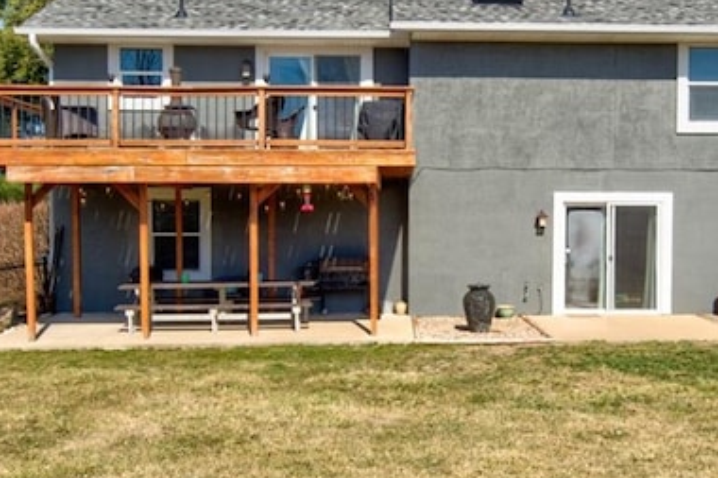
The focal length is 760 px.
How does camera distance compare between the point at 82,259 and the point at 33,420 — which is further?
the point at 82,259

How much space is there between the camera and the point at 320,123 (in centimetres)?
1343

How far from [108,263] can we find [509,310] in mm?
7264

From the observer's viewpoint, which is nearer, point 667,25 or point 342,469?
point 342,469

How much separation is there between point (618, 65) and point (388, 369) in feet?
24.6

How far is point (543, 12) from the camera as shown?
42.9ft

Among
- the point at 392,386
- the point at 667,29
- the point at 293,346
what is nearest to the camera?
the point at 392,386

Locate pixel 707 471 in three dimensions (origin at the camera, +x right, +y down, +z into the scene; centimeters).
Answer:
(245, 164, 510)

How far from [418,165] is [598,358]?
5.09 meters

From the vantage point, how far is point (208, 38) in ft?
44.7

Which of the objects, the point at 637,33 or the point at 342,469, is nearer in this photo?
the point at 342,469

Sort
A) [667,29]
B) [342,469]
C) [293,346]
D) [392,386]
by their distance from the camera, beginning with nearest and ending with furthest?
[342,469] → [392,386] → [293,346] → [667,29]

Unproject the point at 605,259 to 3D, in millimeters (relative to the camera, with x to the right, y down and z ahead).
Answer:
(4358, 365, 13086)

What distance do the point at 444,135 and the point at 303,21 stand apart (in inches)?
130

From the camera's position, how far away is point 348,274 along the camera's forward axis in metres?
13.6

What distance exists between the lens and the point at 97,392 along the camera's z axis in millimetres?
8036

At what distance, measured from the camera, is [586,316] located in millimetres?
12889

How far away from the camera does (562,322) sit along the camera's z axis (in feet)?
40.4

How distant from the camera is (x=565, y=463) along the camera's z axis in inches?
211

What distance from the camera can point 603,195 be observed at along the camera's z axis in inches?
512

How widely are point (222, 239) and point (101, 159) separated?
3474 mm

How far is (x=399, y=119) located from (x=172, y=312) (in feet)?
15.3

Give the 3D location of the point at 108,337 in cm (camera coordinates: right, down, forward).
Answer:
(-363, 144, 1133)
